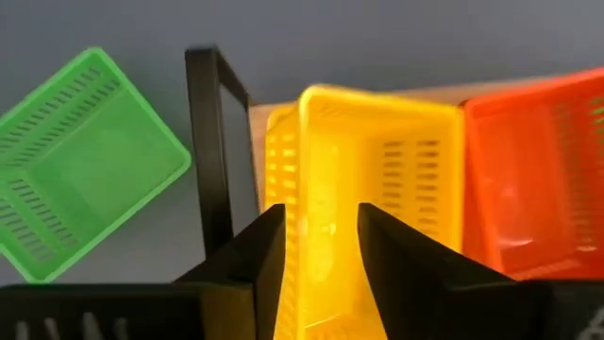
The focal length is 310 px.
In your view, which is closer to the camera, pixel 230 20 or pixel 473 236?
pixel 473 236

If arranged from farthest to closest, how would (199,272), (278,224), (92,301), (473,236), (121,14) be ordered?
(121,14) > (473,236) > (278,224) > (199,272) > (92,301)

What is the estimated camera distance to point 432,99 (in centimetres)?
26.2

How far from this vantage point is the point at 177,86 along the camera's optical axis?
27.7 cm

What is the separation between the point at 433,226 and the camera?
0.623 ft

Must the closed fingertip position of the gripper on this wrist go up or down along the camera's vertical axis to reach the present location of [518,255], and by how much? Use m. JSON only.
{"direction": "down", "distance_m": 0.051}

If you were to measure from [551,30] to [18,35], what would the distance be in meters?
0.488

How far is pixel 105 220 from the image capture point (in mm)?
278

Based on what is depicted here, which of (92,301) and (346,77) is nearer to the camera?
(92,301)

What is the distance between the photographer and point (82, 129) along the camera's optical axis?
274 millimetres

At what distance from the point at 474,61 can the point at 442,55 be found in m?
0.032

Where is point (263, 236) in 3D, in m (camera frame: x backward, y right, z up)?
(-0.078, -0.009, -0.017)

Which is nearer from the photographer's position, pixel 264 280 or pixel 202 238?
pixel 264 280

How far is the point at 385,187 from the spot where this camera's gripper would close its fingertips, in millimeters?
121

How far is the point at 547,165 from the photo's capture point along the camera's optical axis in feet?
0.820

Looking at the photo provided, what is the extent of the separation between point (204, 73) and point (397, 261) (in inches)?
3.38

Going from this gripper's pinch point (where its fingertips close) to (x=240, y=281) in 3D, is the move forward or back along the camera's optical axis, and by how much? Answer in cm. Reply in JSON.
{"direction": "back", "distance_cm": 5.1}

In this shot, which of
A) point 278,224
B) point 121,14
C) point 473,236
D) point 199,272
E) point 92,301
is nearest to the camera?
point 92,301

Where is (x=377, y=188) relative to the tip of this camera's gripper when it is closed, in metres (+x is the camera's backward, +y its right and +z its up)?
(-0.115, 0.045, 0.006)

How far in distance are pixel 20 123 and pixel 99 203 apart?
8.6 centimetres

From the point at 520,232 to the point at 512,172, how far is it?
0.165 feet

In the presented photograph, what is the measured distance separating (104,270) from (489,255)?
31.6 centimetres

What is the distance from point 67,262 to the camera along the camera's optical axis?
226 mm

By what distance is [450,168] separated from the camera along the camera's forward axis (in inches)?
7.07

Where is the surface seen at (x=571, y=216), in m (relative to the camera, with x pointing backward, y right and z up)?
(-0.246, 0.219, -0.037)

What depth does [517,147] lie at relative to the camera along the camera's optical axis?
251mm

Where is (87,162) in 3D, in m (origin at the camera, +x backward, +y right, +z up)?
(-0.276, -0.193, 0.007)
